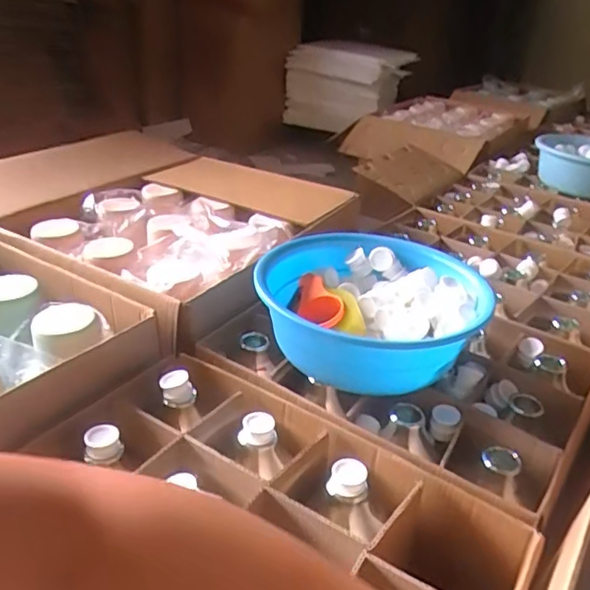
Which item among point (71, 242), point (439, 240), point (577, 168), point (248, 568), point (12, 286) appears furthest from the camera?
point (577, 168)

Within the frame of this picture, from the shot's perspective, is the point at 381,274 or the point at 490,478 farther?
the point at 381,274

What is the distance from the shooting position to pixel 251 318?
1044 mm

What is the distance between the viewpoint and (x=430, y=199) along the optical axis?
162.9 centimetres

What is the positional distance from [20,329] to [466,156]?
1.431 meters

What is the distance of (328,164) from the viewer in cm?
271.0

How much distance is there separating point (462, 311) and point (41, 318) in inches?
25.47

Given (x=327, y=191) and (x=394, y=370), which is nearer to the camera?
(x=394, y=370)

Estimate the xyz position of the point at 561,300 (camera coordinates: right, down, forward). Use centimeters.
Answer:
(54.4, 1.1, 118.0)

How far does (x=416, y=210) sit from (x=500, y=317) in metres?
0.484

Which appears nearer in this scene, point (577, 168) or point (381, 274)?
point (381, 274)

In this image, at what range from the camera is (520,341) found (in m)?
1.028

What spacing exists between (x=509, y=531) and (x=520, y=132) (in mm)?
1778

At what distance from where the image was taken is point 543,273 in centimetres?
124.4

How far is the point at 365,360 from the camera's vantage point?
30.49 inches

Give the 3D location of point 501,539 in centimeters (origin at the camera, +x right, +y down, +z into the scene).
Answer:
(24.4, 28.8, 68.2)

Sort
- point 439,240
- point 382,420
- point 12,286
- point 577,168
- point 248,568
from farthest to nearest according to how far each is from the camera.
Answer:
point 577,168
point 439,240
point 12,286
point 382,420
point 248,568

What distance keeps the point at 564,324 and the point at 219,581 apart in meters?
0.963

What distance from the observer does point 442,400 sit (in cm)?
87.3

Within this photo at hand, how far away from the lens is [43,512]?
0.771 ft

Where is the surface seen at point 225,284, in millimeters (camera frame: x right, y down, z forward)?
(-122, -19, 1010)

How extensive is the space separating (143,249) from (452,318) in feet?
2.170

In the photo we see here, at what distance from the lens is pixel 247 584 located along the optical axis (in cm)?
26.0
